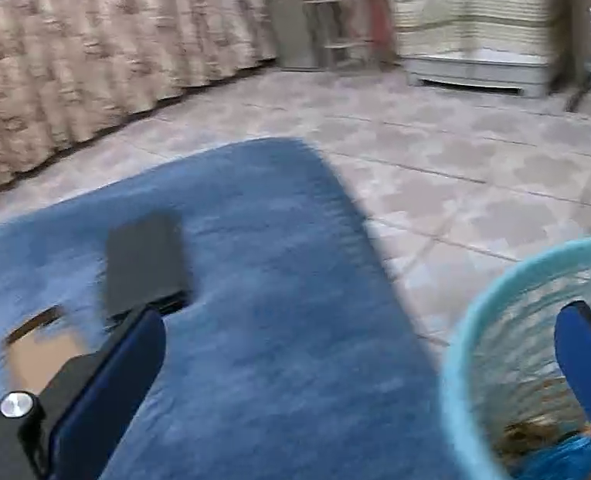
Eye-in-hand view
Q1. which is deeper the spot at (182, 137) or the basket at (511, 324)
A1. The spot at (182, 137) is the farther one.

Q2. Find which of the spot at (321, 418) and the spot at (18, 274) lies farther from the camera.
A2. Looks like the spot at (18, 274).

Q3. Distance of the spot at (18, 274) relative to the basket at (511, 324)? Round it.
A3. It's about 0.49 meters.

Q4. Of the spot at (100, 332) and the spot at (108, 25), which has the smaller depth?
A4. That would be the spot at (100, 332).

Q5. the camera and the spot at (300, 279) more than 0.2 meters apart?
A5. yes

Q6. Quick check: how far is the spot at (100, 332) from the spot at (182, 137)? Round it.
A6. 2.02 meters or so.

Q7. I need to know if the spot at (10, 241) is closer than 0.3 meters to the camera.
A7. no

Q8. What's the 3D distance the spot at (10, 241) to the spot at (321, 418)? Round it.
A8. They're about 0.46 meters apart.

